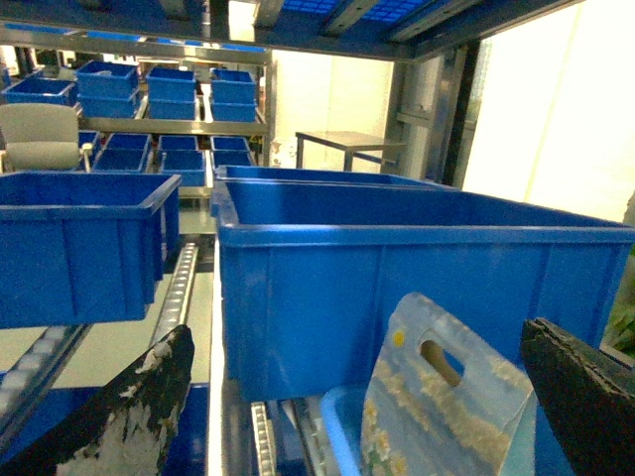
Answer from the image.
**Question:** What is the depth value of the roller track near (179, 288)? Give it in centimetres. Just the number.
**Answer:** 72.2

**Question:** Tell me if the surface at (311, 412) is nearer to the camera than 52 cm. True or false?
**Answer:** True

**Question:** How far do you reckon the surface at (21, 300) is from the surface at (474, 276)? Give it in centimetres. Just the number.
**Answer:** 57.2

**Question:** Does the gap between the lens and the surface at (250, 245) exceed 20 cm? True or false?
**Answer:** True

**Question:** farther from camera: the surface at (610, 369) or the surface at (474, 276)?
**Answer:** surface at (474, 276)

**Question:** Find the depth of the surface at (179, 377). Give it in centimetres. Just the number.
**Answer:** 8.9

